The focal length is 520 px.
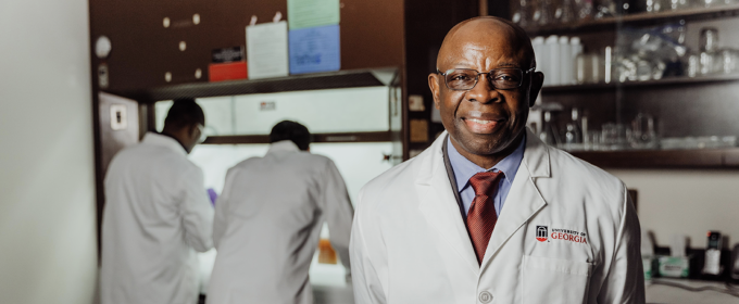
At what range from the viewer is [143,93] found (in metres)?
2.61

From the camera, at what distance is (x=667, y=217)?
2.26m

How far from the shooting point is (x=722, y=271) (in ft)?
6.65

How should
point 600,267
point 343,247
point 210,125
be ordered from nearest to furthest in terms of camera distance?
point 600,267 → point 343,247 → point 210,125

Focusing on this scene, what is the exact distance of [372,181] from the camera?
122cm

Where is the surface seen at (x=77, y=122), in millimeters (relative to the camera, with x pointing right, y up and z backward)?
(-1426, 146, -2537)

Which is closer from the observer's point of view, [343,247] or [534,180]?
[534,180]

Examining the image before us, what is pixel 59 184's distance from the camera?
243cm

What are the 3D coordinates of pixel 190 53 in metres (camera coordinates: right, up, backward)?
(-0.82, 0.45, -2.39)

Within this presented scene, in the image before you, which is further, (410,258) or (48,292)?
(48,292)

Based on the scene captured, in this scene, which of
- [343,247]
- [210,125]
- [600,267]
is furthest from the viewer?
[210,125]

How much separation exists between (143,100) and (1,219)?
88 cm

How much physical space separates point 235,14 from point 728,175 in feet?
7.25

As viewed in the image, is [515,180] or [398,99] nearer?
[515,180]

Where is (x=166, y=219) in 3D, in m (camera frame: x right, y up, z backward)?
(-0.86, -0.29, -2.21)

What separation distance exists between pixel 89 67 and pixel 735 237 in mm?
3045

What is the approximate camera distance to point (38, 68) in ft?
7.54

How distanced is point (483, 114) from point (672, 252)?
1627 mm

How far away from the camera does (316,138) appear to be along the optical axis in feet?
7.87

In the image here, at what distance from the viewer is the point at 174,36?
7.96 ft

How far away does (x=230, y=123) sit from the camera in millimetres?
2586

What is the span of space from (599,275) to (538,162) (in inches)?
9.7

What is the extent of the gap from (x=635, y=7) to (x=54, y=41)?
254 cm
